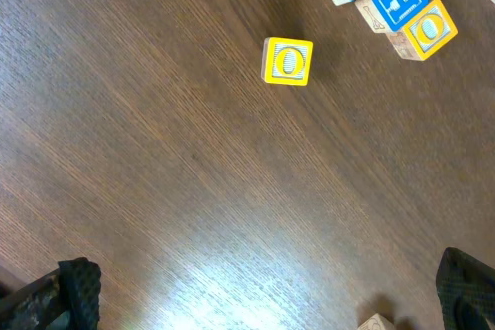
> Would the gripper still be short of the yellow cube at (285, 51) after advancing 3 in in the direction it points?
Yes
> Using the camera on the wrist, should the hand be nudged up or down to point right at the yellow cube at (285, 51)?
Up
